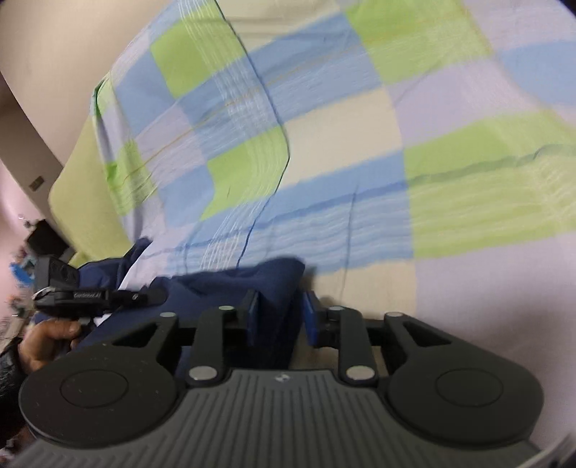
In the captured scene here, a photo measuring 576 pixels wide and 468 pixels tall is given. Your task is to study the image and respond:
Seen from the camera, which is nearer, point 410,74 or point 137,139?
point 410,74

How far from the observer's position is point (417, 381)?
0.174 feet

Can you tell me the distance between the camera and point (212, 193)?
0.390 m

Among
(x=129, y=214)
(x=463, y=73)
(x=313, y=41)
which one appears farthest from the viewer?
(x=129, y=214)

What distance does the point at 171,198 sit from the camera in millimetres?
437

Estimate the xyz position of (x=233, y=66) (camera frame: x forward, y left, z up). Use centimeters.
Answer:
(31.2, 7.7, 24.3)

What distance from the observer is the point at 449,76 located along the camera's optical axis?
0.640ft

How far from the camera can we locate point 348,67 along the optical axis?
25.9cm

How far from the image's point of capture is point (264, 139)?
0.333 m

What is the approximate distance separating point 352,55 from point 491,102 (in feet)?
0.563

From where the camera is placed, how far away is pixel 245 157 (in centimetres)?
35.1

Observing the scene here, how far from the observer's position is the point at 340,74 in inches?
10.48

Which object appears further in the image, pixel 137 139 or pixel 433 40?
pixel 137 139

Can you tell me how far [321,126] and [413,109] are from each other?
0.110 m

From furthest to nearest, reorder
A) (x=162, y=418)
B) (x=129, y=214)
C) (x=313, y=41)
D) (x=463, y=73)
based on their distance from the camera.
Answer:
(x=129, y=214) → (x=313, y=41) → (x=463, y=73) → (x=162, y=418)

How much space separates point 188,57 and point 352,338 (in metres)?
0.428

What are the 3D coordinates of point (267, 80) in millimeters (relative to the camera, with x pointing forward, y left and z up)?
(306, 28, 210)

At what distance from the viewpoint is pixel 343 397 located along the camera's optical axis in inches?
2.04

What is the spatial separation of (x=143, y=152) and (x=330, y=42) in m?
0.370

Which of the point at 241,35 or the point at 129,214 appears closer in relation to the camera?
the point at 241,35

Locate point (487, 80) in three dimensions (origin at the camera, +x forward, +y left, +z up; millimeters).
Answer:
(162, -182, 148)

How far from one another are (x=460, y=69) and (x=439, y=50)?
0.037 metres

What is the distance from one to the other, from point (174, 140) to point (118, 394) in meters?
0.431
